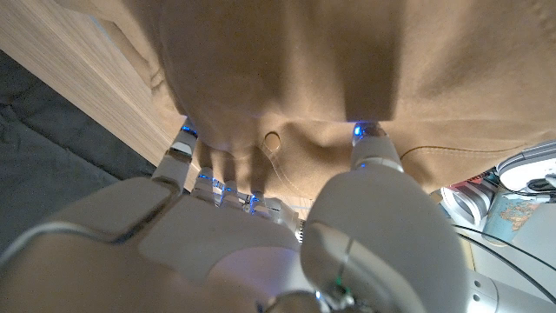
How far does the camera sit from pixel (65, 47)? In cm, please. Spell it out.
Answer: Twenty-nine centimetres.
Where along the depth axis is pixel (440, 185), counting from the camera? In cm, please. Spell it out.
Answer: Twenty centimetres.
is pixel (58, 191) nearer to camera compared to pixel (115, 82)
Answer: Nope.
Okay, pixel (134, 82) versus pixel (87, 174): which one's closer to the camera?
Answer: Pixel (134, 82).
Please tell me the depth of pixel (48, 56) as seen from the camera. In cm, please. Spell it out.
Answer: Thirty-one centimetres.
What distance separates pixel (65, 47) from pixel (134, 82)? In cm, please. Spell it out.
Answer: Ten centimetres.
